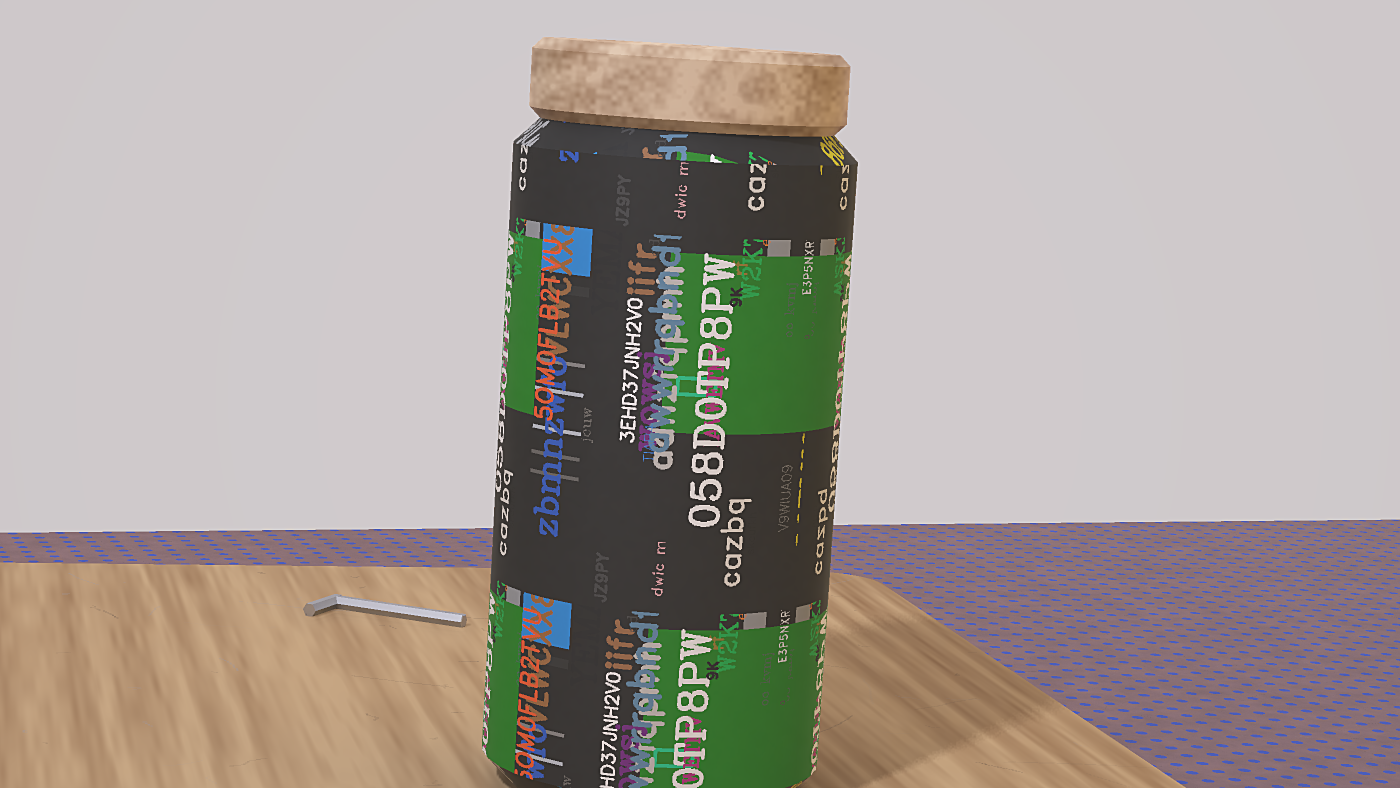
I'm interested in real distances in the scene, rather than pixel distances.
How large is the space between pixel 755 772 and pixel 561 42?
0.460ft

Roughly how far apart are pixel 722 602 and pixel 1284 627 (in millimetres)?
4346

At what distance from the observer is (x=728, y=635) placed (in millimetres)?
525

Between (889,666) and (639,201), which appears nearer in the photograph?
(639,201)

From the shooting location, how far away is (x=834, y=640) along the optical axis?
2.290 feet

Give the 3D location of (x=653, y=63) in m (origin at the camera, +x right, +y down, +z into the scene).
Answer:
(-0.008, -0.059, 0.511)

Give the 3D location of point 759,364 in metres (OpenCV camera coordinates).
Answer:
(0.011, -0.005, 0.519)

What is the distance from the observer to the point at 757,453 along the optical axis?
1.711 feet

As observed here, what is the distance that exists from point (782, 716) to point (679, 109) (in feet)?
0.38

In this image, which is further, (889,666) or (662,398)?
(889,666)

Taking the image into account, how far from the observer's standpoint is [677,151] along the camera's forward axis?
0.51 metres

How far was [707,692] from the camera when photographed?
0.53 m

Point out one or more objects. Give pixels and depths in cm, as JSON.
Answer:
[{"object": "jar", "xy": [669, 417], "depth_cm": 51.6}]

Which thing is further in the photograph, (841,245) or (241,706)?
(241,706)

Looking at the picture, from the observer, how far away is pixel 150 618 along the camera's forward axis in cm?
67.6

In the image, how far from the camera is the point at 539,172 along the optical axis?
52.4 centimetres

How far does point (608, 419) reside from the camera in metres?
0.52

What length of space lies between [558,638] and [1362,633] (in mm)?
4371
